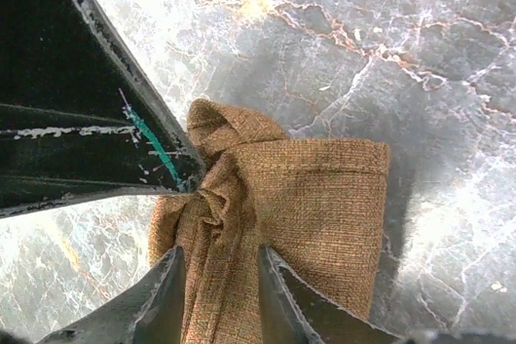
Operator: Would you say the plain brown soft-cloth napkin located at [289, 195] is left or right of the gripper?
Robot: right
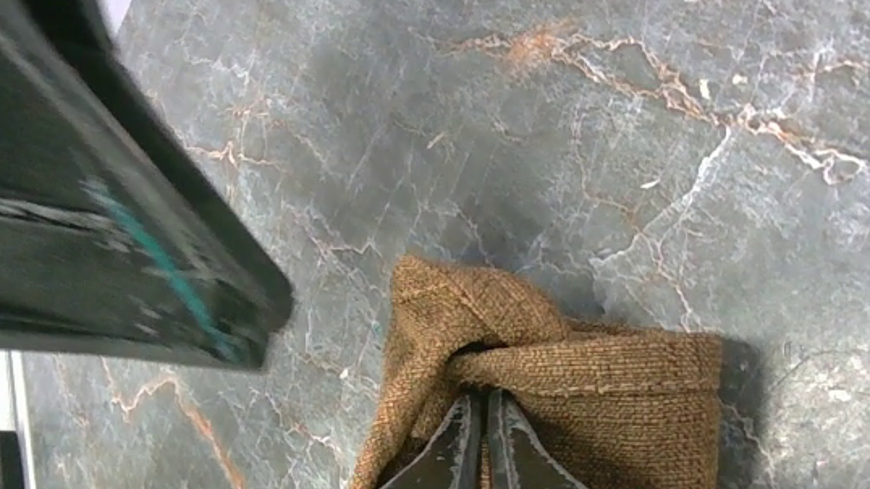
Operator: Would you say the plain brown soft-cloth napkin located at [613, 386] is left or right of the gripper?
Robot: right
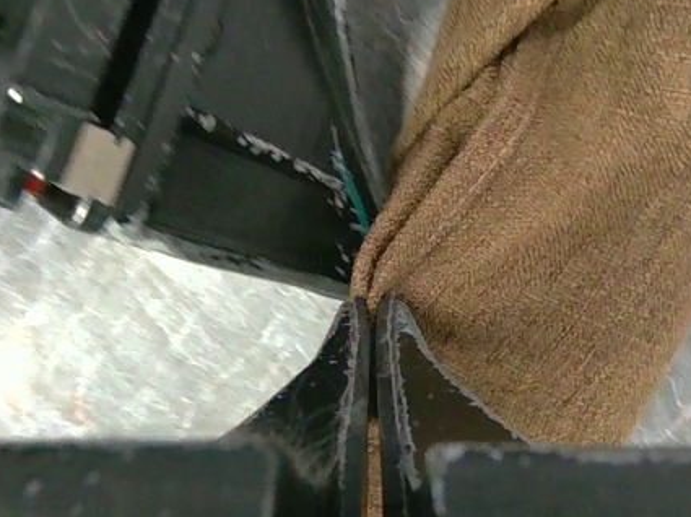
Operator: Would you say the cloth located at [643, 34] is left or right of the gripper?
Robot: right
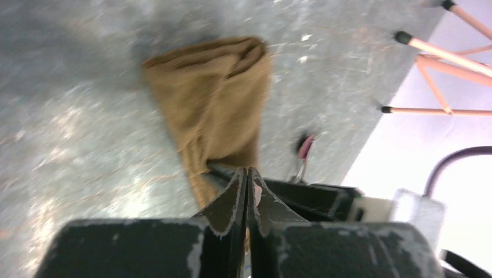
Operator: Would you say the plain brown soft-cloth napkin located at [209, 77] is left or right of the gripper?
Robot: left
